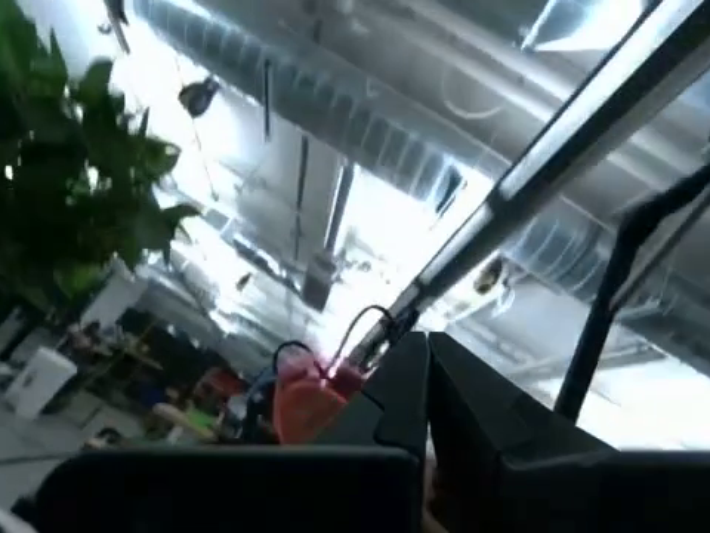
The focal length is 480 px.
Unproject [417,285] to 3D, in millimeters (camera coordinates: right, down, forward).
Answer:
(412, 121, 3101)

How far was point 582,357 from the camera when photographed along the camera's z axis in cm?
85.5

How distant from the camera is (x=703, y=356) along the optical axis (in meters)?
2.431

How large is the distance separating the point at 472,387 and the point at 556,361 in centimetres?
488.0

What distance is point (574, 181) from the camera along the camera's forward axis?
1587 millimetres

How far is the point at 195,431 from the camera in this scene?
210.7 centimetres

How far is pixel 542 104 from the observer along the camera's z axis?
6.951 ft

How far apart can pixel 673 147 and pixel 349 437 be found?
244.2 cm

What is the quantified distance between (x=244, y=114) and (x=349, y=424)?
13.170ft

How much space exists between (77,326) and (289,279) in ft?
7.402

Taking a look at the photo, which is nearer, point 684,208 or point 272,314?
point 684,208

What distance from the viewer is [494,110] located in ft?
7.453

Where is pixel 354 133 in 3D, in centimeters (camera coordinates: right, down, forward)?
(0.0, -73.8, 268.7)

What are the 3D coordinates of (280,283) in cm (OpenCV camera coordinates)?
(-81.7, 19.0, 538.0)

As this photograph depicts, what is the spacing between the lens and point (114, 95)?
1.030ft

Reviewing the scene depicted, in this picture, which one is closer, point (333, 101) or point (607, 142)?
point (607, 142)

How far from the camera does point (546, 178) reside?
5.330ft

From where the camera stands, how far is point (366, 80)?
99.70 inches

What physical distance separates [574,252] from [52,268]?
2.599 meters

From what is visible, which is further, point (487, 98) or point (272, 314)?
point (272, 314)

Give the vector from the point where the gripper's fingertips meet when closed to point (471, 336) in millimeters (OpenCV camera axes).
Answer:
(1157, 689, 4654)

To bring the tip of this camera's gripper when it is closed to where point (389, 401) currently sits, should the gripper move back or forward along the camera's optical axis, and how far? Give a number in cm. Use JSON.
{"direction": "back", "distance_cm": 3.9}

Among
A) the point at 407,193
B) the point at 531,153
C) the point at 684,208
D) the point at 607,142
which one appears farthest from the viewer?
the point at 407,193

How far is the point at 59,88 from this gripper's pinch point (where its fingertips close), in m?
0.293

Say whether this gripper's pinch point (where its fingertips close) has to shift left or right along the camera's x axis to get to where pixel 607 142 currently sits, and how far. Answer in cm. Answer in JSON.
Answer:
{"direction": "right", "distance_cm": 71.3}

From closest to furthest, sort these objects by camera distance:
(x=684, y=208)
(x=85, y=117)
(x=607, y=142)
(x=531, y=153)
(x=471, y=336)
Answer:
(x=85, y=117)
(x=684, y=208)
(x=607, y=142)
(x=531, y=153)
(x=471, y=336)

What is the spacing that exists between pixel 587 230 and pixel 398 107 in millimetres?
1181
